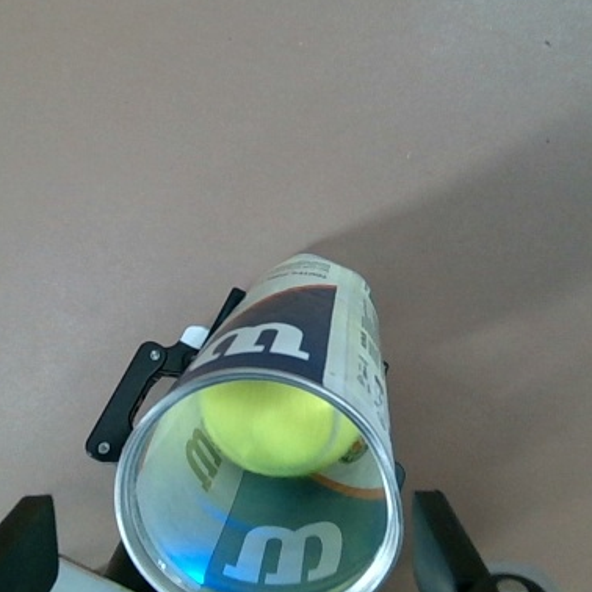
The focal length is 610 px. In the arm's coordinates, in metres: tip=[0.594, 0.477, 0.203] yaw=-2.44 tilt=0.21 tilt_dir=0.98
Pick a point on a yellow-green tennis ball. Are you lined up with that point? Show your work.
Yellow-green tennis ball: at (273, 428)
Where the gripper would land: (267, 436)
Offset right in the image ≈ 0.003 m
Offset up in the image ≈ 0.003 m
Image right, in the arm's axes = (cos(yaw), sin(yaw)) = (cos(-2.44), sin(-2.44)) = (-0.764, -0.645)
Image up, in the arm's axes = (-sin(yaw), cos(yaw)) = (0.645, -0.764)
Move = offset right × image right + offset up × image up = 0.003 × (-0.764, -0.645) + 0.003 × (0.645, -0.764) = (0.000, -0.004) m
Target = tip + move = (0.594, 0.477) + (0.000, -0.004) = (0.594, 0.473) m
Length of the move = √(0.000² + (-0.004)²) = 0.004 m
Lined up (within 0.02 m)? 0.004 < 0.02, so yes
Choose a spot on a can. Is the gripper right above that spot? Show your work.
Can: at (256, 550)
Where the gripper would land: (267, 436)
Offset right in the image ≈ 0.001 m
Offset up in the image ≈ -0.028 m
Image right, in the arm's axes = (cos(yaw), sin(yaw)) = (cos(-2.44), sin(-2.44)) = (-0.764, -0.645)
Image up, in the arm's axes = (-sin(yaw), cos(yaw)) = (0.645, -0.764)
Move = offset right × image right + offset up × image up = 0.001 × (-0.764, -0.645) + (-0.028) × (0.645, -0.764) = (-0.019, 0.021) m
Target = tip + move = (0.594, 0.477) + (-0.019, 0.021) = (0.575, 0.498) m
Length of the move = √((-0.019)² + 0.021²) = 0.028 m
Lined up (within 0.02 m)? 0.028 ≥ 0.02, so no
